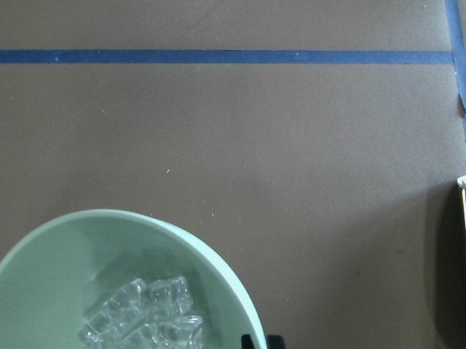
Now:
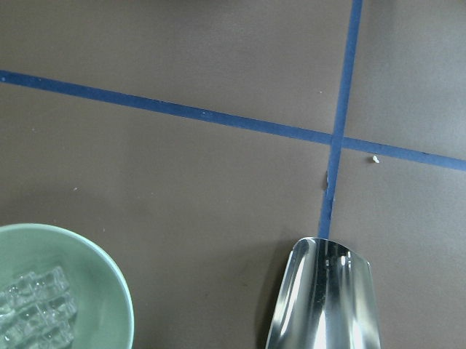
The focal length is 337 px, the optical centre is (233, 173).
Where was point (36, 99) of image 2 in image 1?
[100, 75]
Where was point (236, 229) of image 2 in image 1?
[371, 183]
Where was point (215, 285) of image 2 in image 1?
[365, 258]
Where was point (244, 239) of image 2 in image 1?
[384, 194]
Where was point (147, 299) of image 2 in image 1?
[285, 293]
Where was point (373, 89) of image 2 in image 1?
out of view
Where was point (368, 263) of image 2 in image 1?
out of view
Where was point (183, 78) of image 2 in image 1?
[263, 20]
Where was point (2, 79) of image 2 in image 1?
[55, 59]
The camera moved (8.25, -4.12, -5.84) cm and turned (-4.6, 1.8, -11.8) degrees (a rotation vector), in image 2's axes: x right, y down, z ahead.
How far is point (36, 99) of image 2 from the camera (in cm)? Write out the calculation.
Match in image 1: (100, 75)
Lens distortion: small
Corrected for the turn = (100, 75) rotated by (4.6, -1.8, 11.8) degrees = (110, 16)
Parallax in y = 16 - 99 = -83 px
Pixels from centre = 16 - 173 = -157 px
Depth = (focal length × move down - pixels from centre × move ahead) / parallax = (337 × (-4.12) - (-157) × (-5.84)) / (-83) = (-1388.44 - 916.88) / (-83) = -2305.32 / (-83) = 27.8 cm
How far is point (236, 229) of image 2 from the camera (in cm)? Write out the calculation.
Match in image 1: (371, 183)
Lens distortion: small
Corrected for the turn = (371, 183) rotated by (4.6, -1.8, 11.8) degrees = (356, 183)
Parallax in x = 356 - 236 = 120 px
Pixels from centre = 356 - 233 = 123 px
Depth = (focal length × move right - pixels from centre × move ahead) / parallax = (337 × 8.25 - 123 × (-5.84)) / 120 = (2780.25 - (-718.32)) / 120 = 3498.57 / 120 = 29.2 cm
